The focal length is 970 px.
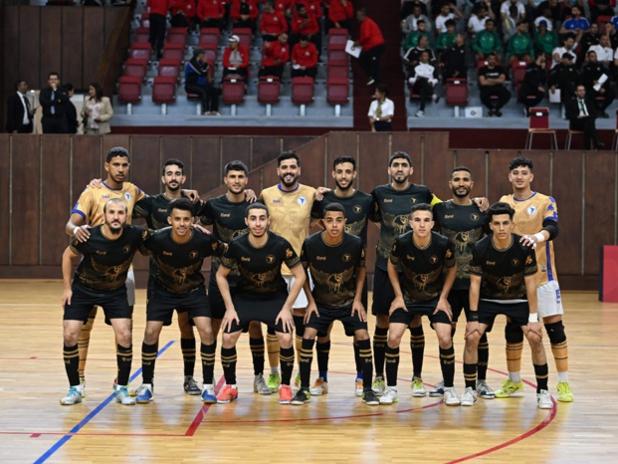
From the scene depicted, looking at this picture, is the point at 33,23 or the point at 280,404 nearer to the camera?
the point at 280,404

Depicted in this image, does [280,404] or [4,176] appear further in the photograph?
[4,176]

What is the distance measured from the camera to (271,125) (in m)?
19.8

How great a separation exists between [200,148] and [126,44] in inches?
203

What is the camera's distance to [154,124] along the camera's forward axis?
19823 millimetres

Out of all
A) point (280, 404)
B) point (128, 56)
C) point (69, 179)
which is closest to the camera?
point (280, 404)

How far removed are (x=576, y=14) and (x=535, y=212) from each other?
14502 mm

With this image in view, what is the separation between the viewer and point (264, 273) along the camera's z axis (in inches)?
307

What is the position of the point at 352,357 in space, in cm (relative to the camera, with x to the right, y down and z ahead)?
(46, 133, 1023)

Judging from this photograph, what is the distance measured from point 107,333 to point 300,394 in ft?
15.8

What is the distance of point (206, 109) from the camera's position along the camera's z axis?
19752 millimetres

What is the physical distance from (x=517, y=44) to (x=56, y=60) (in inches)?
408

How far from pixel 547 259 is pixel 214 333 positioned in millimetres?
2883

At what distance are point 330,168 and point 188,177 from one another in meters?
2.78

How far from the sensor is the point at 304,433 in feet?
22.4

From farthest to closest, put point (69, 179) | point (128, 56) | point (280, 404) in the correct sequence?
point (128, 56) → point (69, 179) → point (280, 404)

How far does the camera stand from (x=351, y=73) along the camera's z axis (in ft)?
69.4

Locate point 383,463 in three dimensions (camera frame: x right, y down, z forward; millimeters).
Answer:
(470, 1459, 6097)

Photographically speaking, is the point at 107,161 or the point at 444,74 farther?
the point at 444,74

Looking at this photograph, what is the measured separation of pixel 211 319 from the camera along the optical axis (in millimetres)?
8198

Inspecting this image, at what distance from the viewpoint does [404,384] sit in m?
8.68

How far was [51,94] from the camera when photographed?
18062 mm

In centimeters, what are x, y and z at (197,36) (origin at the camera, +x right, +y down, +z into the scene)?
(-256, -448, 2214)
